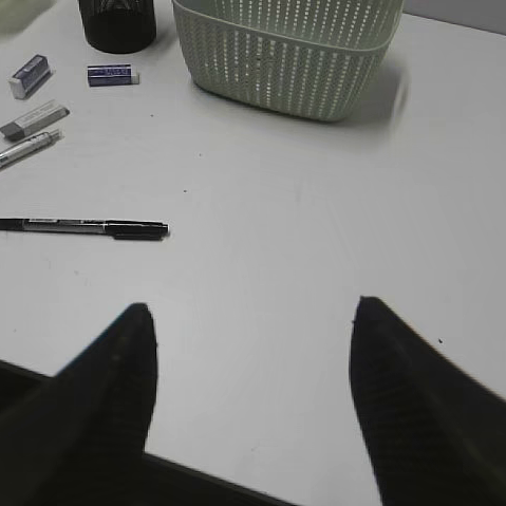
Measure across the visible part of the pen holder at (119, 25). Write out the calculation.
Actual span ≈ 7.4 cm
Edges: (83, 26), (155, 26)
Span in pixels = 155 - 83 = 72 px
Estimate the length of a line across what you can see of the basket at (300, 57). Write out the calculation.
Actual span ≈ 18.2 cm
Edges: (186, 60), (380, 60)
Span in pixels = 380 - 186 = 194 px
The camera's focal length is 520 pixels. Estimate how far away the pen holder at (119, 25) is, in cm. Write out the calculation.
Depth = focal length * actual span / span in pixels = 520 * 7.4 / 72 = 53.4 cm
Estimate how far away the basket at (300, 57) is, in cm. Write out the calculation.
Depth = focal length * actual span / span in pixels = 520 * 18.2 / 194 = 48.8 cm
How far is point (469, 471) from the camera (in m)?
0.063
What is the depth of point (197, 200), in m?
0.439
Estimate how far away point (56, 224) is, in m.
0.406
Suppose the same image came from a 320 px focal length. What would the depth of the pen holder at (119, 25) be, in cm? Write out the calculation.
Depth = focal length * actual span / span in pixels = 320 * 7.4 / 72 = 32.9 cm
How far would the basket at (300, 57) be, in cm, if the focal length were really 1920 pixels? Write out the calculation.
Depth = focal length * actual span / span in pixels = 1920 * 18.2 / 194 = 180.1 cm
